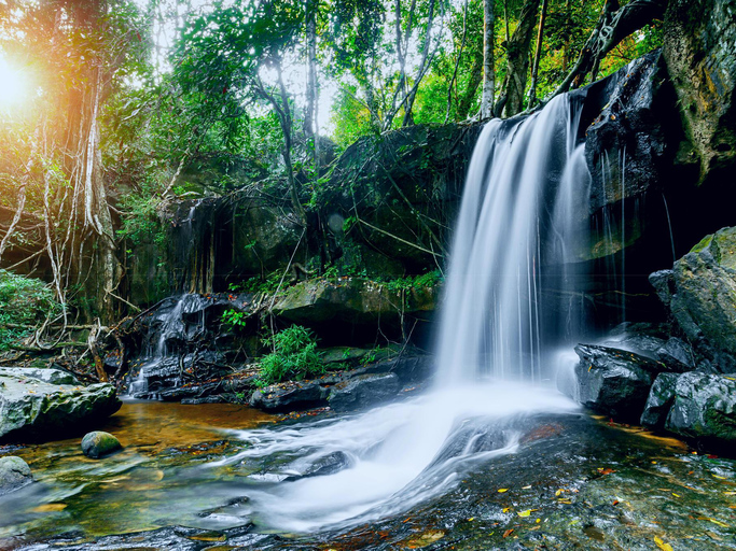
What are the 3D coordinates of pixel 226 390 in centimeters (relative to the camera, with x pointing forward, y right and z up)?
(736, -306, -248)

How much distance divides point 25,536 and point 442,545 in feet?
9.81

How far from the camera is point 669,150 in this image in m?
5.20

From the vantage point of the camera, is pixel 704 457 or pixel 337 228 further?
pixel 337 228

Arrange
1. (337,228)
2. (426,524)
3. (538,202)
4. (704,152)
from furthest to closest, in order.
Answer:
(337,228), (538,202), (704,152), (426,524)

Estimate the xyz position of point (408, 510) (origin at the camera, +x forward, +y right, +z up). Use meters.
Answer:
(2.70, 0.31, -1.81)

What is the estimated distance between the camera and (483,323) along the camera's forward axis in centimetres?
742

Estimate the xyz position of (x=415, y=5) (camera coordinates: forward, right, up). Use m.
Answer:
(10.03, 1.32, 7.70)

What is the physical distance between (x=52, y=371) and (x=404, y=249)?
7.30 metres

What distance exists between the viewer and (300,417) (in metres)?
6.01

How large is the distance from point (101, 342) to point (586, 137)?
11.4 m

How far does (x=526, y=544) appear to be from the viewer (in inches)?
75.6

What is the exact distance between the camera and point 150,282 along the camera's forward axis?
1056cm

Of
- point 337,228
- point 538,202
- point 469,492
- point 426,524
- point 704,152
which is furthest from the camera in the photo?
point 337,228

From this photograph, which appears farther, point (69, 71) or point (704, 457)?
point (69, 71)

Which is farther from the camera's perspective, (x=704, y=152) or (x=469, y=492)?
(x=704, y=152)

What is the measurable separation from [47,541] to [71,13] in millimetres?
13718

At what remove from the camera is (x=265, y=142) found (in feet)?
32.9

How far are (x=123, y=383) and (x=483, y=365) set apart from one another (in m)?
8.09

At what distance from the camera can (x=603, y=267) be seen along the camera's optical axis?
6307 millimetres

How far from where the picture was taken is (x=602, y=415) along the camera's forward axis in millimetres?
4275

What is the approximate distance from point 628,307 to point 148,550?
7.70m

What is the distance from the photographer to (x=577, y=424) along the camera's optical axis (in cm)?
403
